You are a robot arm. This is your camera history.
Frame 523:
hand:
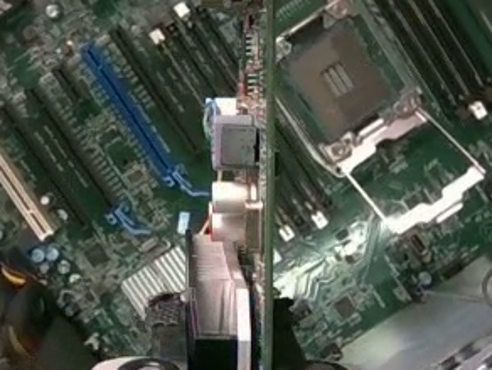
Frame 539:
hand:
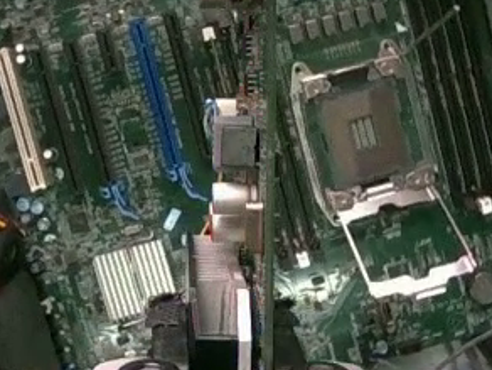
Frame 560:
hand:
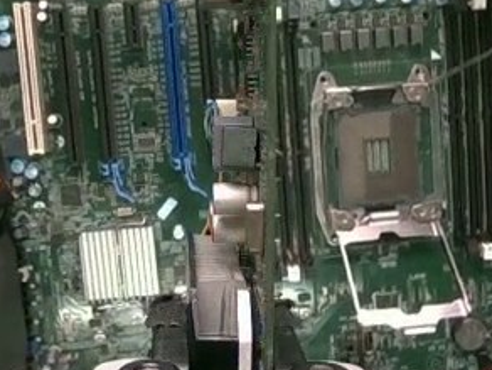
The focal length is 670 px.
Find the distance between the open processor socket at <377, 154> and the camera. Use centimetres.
40 cm
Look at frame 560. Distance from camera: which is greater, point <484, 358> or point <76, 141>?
point <484, 358>
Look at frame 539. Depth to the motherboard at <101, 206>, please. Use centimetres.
40 cm
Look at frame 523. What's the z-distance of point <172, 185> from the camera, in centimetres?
39 cm
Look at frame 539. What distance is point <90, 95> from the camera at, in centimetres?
39 cm
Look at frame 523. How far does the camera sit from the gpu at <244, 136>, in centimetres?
14 cm
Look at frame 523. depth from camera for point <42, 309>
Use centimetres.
37 cm
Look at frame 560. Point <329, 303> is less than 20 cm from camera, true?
no
